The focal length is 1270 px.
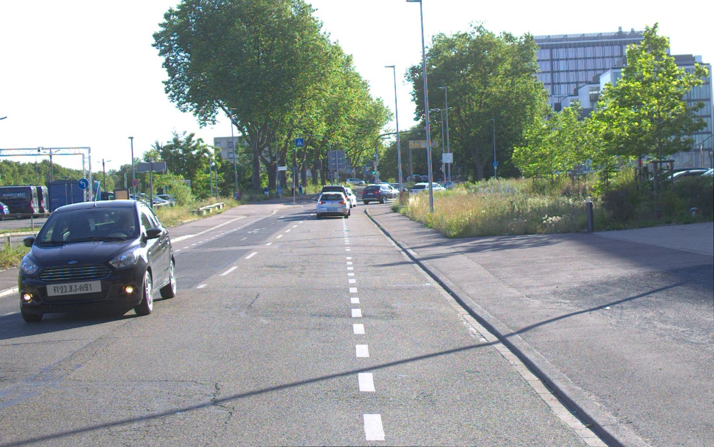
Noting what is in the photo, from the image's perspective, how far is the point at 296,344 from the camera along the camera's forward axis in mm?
12388

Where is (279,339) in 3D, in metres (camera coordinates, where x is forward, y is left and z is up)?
(12.65, 0.75, -1.19)

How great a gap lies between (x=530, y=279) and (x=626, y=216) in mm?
17274

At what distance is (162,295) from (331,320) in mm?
3733

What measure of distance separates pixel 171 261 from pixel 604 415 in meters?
10.1

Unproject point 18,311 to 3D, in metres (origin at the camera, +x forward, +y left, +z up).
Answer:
(17.22, 4.54, -1.25)

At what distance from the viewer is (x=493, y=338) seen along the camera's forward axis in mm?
12994

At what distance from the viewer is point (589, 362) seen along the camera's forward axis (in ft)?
35.7

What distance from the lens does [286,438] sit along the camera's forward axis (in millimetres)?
7862

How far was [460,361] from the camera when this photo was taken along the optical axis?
37.1 feet

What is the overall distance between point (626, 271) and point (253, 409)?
11775 mm

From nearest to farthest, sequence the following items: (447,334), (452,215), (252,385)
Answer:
1. (252,385)
2. (447,334)
3. (452,215)

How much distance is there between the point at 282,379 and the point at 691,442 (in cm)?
360

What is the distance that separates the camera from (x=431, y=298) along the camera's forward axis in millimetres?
17399

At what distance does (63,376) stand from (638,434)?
15.6ft

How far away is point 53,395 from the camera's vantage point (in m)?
9.47

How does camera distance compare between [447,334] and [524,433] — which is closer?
[524,433]

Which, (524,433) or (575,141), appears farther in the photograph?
(575,141)

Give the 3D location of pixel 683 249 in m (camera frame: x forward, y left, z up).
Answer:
(23.93, -6.18, -0.56)

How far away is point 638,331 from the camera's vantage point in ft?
40.6

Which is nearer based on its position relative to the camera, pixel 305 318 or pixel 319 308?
pixel 305 318

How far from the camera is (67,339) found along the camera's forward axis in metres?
13.3

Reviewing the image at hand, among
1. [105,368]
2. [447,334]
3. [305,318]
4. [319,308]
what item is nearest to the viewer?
[105,368]
